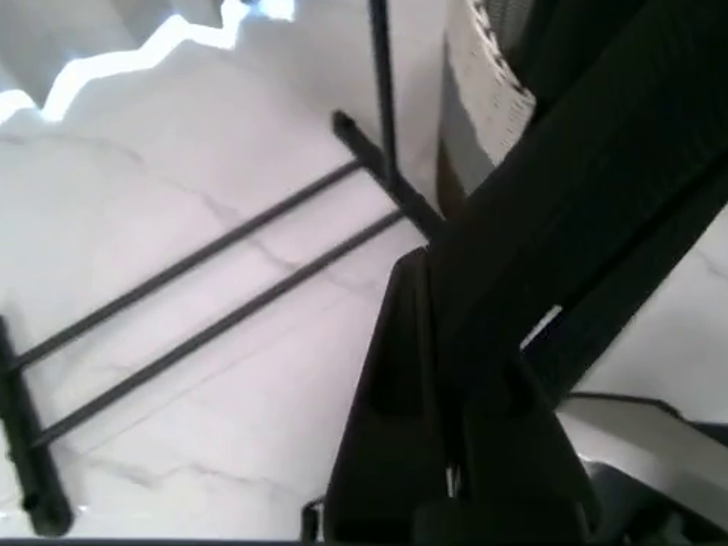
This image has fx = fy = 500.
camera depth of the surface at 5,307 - 86.3cm
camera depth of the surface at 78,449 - 74.1cm
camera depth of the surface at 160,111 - 104.1cm
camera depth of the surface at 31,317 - 84.9cm
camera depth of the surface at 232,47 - 110.8cm
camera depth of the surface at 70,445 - 74.5cm
